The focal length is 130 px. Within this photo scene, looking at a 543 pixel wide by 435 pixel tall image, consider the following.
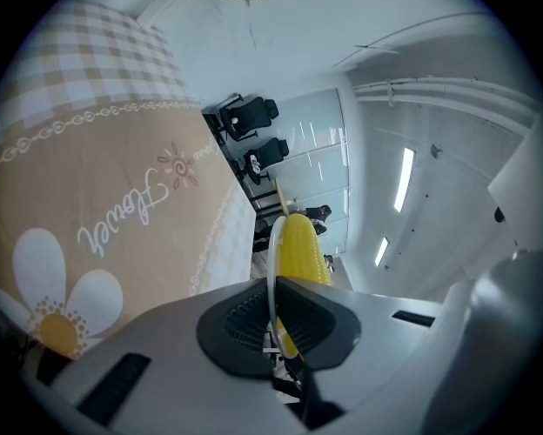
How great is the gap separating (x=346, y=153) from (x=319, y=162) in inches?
25.68

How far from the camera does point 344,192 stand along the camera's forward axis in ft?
10.150

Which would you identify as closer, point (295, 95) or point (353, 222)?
point (295, 95)

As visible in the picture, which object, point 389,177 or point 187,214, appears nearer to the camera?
point 187,214

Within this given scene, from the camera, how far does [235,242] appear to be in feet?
1.303

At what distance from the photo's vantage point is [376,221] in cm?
331.0

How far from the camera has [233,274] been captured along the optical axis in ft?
1.095

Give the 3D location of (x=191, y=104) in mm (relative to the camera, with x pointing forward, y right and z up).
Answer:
(309, -263, 370)

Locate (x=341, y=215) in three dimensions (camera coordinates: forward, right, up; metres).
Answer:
(3.558, 2.036, 0.057)

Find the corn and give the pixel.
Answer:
[303, 251]

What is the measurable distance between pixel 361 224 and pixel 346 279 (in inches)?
81.41

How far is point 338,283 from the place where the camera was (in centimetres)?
419.7

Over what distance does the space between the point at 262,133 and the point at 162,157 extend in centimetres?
247.3

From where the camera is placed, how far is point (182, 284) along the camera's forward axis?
0.183 meters

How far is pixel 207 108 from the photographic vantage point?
142.6 cm

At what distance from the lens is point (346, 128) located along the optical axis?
6.991 feet

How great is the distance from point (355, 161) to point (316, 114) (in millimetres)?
1385

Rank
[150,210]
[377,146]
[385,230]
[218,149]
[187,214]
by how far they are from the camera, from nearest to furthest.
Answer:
[150,210] → [187,214] → [218,149] → [377,146] → [385,230]
